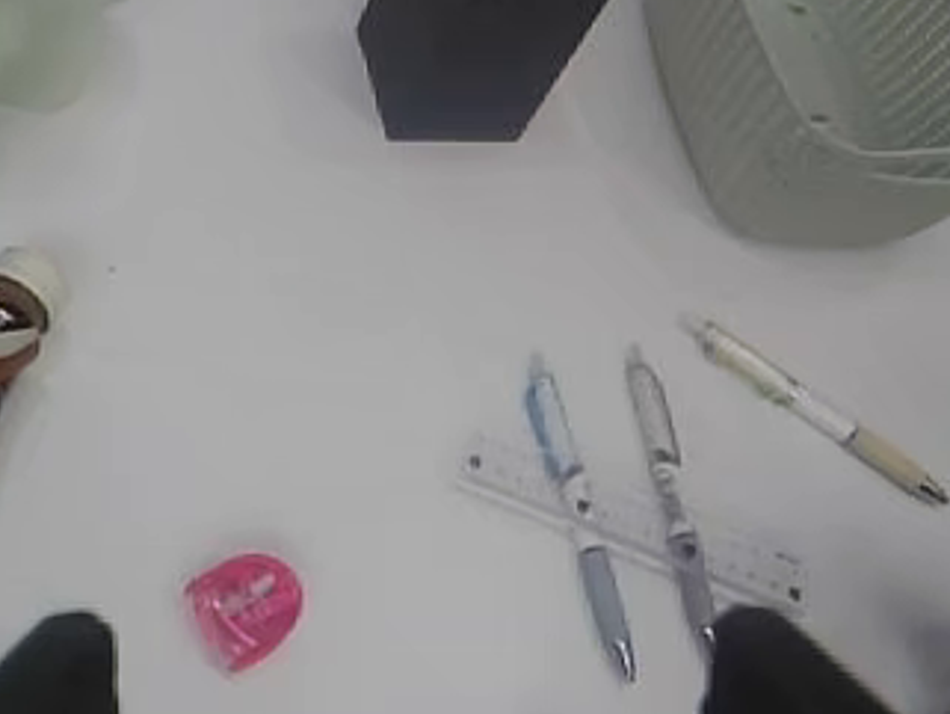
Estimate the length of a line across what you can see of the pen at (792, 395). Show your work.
Real size ≈ 14.7 cm
Edge pixels: (680, 320), (945, 499)
Size in the image = sqrt((945 - 680)^2 + (499 - 320)^2) = 320 px
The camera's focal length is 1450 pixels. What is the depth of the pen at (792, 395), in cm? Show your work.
Distance from the camera = focal length * real size / size in the image = 1450 * 14.7 / 320 = 66.6 cm
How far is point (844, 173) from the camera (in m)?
0.668
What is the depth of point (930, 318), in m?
0.747
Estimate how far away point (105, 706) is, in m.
0.113
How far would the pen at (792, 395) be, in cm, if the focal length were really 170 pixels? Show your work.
Distance from the camera = focal length * real size / size in the image = 170 * 14.7 / 320 = 7.8 cm
